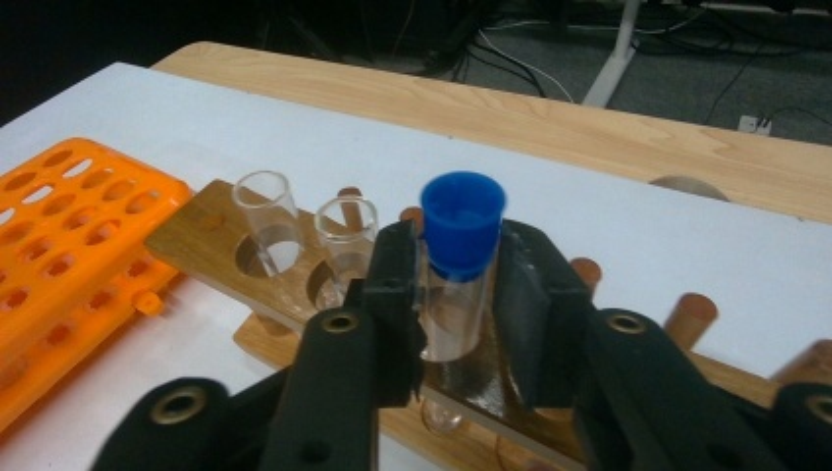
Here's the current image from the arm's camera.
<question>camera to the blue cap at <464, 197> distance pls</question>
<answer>7 centimetres</answer>
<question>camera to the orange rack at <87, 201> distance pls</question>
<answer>22 centimetres</answer>
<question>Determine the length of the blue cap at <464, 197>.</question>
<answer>2 centimetres</answer>
